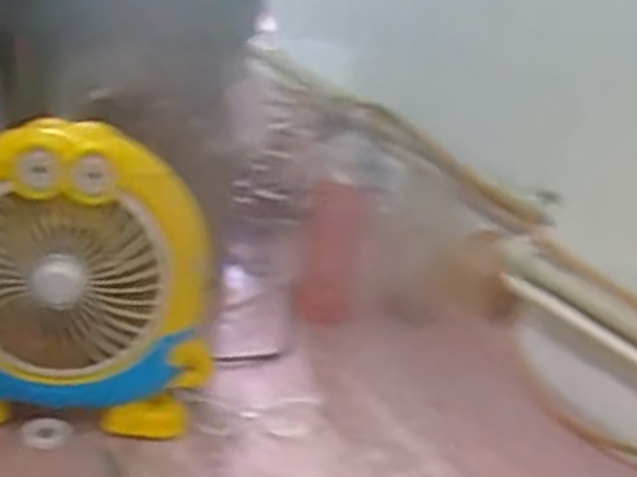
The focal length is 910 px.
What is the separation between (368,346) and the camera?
1.031 m

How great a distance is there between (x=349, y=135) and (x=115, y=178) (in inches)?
30.50

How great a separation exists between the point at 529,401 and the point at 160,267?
17.27 inches

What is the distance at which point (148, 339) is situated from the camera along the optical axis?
31.38 inches

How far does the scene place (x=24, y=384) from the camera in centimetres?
79.8

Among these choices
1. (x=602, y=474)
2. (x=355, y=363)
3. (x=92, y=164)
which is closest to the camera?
(x=92, y=164)

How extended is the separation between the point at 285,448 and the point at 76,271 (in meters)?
0.264

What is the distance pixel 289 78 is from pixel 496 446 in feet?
3.673

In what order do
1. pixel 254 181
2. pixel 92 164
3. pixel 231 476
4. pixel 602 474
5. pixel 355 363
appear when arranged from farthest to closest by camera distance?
1. pixel 254 181
2. pixel 355 363
3. pixel 602 474
4. pixel 231 476
5. pixel 92 164

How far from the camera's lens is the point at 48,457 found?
0.793 m

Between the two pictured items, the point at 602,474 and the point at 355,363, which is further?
the point at 355,363

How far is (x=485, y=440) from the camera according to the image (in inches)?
36.06

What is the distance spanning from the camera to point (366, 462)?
86.9cm

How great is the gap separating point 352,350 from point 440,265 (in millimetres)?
169

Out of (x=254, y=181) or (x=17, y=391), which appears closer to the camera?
(x=17, y=391)

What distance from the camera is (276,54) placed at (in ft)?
5.789

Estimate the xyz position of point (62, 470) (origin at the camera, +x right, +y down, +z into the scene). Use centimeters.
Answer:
(-22.1, 20.1, 77.9)

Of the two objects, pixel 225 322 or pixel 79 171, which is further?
pixel 225 322

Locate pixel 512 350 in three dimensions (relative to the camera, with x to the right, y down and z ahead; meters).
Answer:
(0.218, 0.127, 1.037)

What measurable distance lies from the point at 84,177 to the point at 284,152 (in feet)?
2.346

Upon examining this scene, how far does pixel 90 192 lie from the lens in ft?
2.453

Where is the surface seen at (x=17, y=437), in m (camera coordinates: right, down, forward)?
(-0.269, 0.178, 0.803)

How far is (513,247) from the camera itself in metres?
1.079
